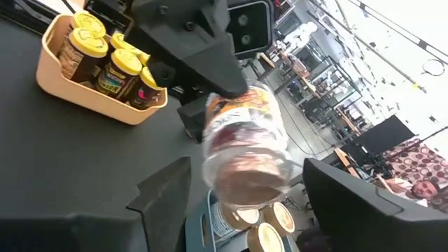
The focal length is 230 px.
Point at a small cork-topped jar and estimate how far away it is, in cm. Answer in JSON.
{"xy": [231, 220], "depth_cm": 33.7}
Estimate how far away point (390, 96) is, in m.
4.089
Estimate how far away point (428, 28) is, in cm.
367.2
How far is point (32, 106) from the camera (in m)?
0.319
